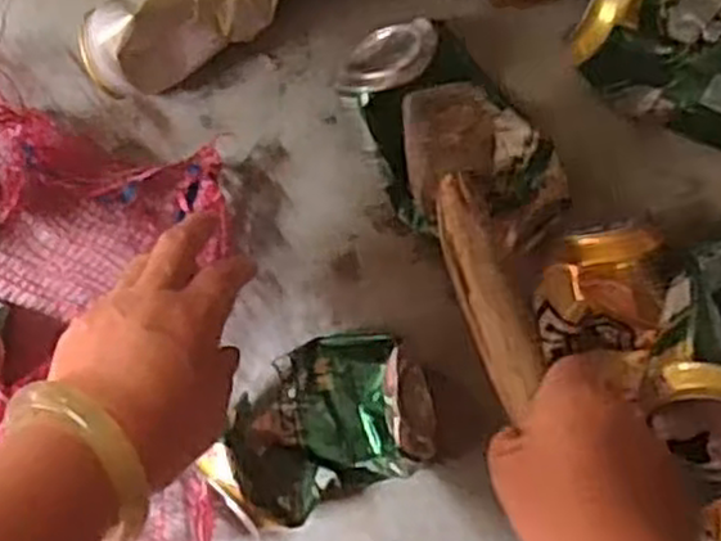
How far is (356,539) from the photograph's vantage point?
1.895ft

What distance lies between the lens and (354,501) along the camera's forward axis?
22.83 inches

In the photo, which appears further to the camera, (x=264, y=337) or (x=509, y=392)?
(x=264, y=337)

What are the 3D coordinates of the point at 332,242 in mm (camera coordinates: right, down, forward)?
(-18, -18, 575)

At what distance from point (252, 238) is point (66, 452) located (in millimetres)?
248

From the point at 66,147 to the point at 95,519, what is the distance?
268 millimetres

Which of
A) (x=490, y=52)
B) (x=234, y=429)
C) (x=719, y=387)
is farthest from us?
(x=490, y=52)

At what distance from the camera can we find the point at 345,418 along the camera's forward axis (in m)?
0.560

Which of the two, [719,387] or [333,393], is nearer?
[719,387]

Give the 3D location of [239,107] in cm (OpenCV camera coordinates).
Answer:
(-7.5, -10.2, 56.6)

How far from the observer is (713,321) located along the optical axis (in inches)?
19.75

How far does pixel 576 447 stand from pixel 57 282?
308mm

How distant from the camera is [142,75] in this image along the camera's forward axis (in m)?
0.510

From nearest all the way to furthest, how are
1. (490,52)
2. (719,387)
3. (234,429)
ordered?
1. (719,387)
2. (234,429)
3. (490,52)

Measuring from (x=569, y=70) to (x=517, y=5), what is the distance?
57 mm

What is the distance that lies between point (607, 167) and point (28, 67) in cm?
37.5

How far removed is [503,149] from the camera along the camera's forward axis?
1.888 ft

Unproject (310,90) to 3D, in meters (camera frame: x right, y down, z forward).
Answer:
(-0.032, -0.113, 0.577)

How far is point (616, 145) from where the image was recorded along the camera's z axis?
24.24 inches

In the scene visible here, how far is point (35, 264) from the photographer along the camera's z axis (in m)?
0.545

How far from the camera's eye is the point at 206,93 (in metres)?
0.568

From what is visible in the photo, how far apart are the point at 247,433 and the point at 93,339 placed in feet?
0.546

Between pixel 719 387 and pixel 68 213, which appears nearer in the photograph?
pixel 719 387
